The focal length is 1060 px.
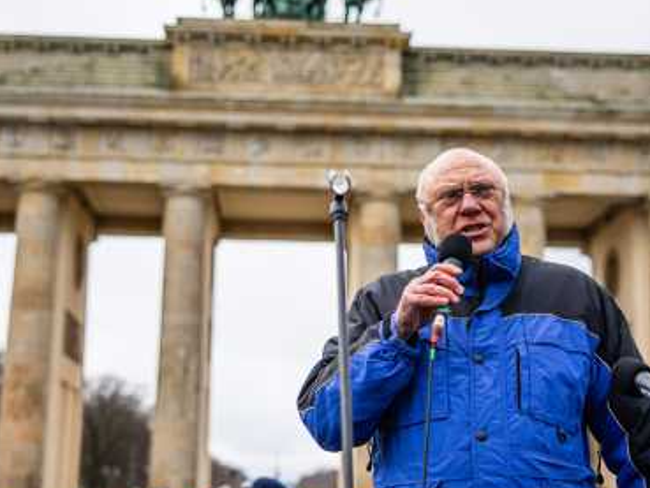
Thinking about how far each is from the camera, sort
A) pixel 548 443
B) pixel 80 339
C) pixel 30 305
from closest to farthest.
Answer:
pixel 548 443
pixel 30 305
pixel 80 339

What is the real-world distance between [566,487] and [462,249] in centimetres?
78

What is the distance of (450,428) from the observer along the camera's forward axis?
10.5 feet

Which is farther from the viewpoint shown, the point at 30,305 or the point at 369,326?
the point at 30,305

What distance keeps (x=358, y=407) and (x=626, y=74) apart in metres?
35.5

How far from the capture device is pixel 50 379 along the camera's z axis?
34.5 metres

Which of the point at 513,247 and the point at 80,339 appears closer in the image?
the point at 513,247

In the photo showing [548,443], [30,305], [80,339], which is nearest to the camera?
[548,443]

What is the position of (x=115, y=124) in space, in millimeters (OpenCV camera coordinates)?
(-6876, -3929, 34715)

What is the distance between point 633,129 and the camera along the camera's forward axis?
35.2 m

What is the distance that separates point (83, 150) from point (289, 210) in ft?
27.9

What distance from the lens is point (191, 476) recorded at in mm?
32518

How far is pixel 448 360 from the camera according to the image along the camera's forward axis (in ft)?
10.8

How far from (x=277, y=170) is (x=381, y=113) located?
3.85m

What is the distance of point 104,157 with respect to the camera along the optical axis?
114ft

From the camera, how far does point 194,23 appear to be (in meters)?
35.3

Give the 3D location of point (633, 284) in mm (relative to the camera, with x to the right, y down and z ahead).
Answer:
(10725, 1414, 37154)

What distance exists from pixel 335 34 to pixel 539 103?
23.5 feet

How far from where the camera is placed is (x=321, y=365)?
3536mm

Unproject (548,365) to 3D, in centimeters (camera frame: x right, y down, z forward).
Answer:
(69, 38, 329)

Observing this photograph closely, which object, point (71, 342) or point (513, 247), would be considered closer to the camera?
point (513, 247)

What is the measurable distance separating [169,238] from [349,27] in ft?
30.5

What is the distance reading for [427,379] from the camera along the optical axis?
3256mm
